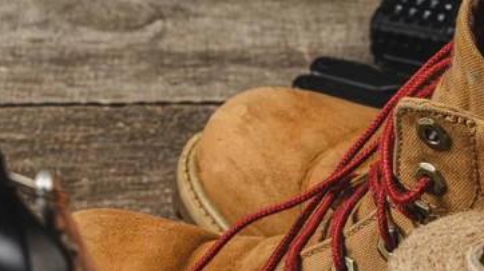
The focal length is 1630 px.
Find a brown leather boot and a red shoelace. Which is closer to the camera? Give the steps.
Brown leather boot: at (262, 156), depth: about 79.1 cm
Red shoelace: at (312, 219), depth: about 67.8 cm
Comparison: 67.8 < 79.1
Answer: red shoelace
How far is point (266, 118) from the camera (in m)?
0.808
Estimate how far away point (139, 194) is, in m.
0.869
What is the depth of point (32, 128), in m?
0.923
